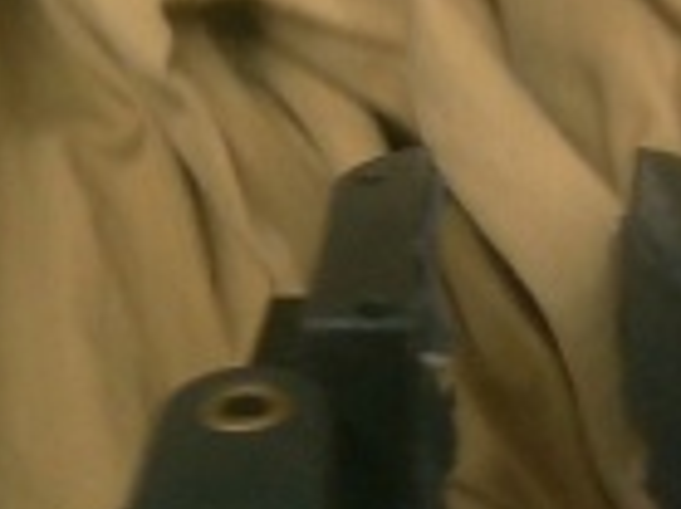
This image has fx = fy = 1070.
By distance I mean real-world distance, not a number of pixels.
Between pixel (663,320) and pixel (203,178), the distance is 5.7 cm.
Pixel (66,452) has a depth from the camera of 10.7 cm.
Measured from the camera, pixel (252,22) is 12.8 cm away.
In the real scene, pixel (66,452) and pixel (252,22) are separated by 5.4 cm, point to point.
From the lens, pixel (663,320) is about 8.4 cm away.
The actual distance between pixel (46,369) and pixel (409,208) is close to 4.4 cm.
